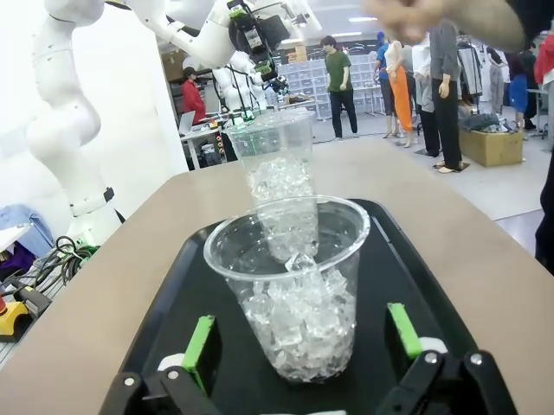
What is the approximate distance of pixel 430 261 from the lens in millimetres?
259

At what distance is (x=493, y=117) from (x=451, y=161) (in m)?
0.75

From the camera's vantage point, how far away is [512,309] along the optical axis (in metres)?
0.18

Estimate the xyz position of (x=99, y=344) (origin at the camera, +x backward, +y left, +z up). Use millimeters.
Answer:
(-253, 162, -121)

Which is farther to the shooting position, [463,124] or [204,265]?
[463,124]

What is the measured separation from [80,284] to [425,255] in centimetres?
42.6

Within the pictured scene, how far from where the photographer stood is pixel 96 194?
0.69 meters

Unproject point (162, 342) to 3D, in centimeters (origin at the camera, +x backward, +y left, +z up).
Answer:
(-24.2, 9.2, -10.6)

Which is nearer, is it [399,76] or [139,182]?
[139,182]

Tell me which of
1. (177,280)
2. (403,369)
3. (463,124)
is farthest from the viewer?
(463,124)

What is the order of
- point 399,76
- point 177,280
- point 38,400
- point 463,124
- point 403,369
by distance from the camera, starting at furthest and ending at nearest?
point 399,76 > point 463,124 > point 177,280 > point 38,400 > point 403,369

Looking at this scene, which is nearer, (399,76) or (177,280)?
(177,280)

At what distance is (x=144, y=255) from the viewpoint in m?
0.42

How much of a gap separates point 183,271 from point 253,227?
18.1 centimetres

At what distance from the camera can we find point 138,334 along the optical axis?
240 mm

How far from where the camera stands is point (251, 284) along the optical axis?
14.9cm

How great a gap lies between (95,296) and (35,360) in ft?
0.39

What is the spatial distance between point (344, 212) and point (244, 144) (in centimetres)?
12.6

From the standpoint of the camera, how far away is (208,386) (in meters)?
0.11

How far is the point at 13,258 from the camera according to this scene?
1776 mm

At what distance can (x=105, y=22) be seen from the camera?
137.6 cm

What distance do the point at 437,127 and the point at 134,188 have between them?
3.06m

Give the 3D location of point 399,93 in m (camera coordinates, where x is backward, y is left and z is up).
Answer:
(-3.587, -1.631, 1.574)
